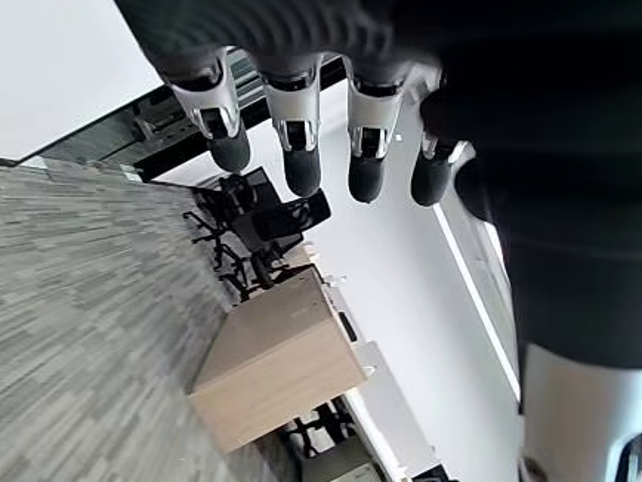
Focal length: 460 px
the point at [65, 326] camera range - 1.52 m.
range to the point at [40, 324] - 1.41 m.
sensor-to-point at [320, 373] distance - 2.07 m.
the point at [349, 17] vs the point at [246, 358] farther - The point at [246, 358].
